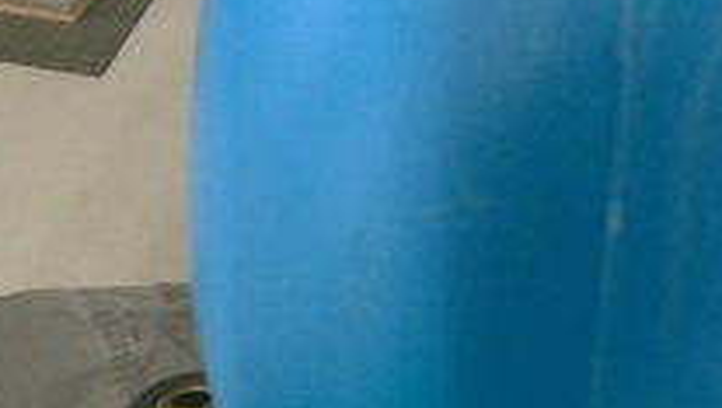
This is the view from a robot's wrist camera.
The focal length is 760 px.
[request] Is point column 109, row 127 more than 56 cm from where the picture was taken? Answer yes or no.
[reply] Yes.
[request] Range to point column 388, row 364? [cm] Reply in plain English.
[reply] Along the camera's viewing axis, point column 388, row 364 is 5.3 cm out.
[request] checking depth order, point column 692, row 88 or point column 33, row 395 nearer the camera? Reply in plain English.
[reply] Comparing point column 692, row 88 with point column 33, row 395, the nearer to the camera is point column 692, row 88.
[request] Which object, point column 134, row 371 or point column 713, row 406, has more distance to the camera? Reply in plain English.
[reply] When point column 134, row 371 and point column 713, row 406 are compared by camera distance, the farther is point column 134, row 371.
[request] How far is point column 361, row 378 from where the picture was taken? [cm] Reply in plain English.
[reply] Looking through the camera, point column 361, row 378 is about 5.5 cm away.
